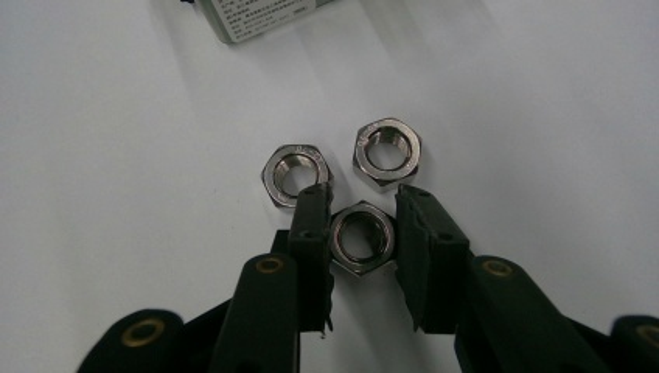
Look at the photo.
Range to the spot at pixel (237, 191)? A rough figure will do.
12 centimetres
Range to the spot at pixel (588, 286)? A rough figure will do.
11 centimetres
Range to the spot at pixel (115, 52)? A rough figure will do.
14 centimetres
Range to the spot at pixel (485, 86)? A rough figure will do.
12 centimetres
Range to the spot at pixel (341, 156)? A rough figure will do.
12 centimetres
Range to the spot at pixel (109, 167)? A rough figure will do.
13 centimetres
